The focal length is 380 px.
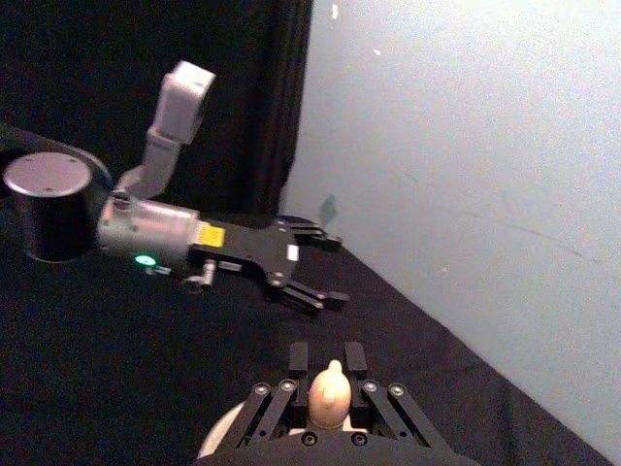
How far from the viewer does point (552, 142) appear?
42.8cm

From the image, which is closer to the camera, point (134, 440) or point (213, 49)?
point (134, 440)

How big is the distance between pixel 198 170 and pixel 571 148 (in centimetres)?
78.5

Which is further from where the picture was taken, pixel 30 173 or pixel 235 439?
pixel 30 173

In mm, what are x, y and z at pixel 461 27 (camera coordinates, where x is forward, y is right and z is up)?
(534, 216, 290)

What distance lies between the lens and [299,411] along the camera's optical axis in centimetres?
12.9

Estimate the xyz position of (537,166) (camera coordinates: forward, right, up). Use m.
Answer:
(0.444, 0.268, 0.078)

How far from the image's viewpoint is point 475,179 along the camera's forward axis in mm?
516

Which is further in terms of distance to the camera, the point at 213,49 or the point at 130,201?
the point at 213,49

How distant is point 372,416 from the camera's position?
130mm

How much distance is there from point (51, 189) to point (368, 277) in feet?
1.620

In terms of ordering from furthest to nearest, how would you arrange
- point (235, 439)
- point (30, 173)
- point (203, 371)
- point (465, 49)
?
point (465, 49), point (203, 371), point (30, 173), point (235, 439)

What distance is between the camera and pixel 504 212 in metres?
0.481

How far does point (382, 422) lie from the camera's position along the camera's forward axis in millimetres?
120

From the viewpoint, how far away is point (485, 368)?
0.475 meters

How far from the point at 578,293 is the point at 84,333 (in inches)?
21.04

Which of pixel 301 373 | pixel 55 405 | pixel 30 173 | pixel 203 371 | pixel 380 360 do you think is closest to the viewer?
pixel 301 373

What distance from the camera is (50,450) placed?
28.9cm

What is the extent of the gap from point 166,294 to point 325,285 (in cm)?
24.0

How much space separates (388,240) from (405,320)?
6.51 inches

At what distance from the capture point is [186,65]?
0.257 m

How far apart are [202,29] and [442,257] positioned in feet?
2.351

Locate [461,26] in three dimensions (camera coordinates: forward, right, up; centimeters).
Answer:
(53.4, 21.6, 29.1)
